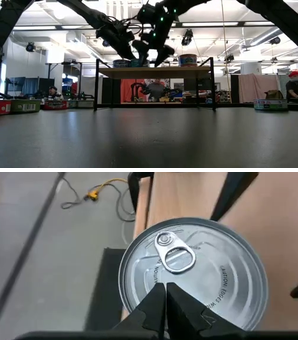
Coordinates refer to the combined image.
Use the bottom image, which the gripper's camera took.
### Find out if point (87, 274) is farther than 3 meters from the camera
no

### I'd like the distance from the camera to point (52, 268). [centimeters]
137.7 centimeters

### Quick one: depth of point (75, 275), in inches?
52.3 inches

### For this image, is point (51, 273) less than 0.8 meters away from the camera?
no

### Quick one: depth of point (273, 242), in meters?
0.181 meters

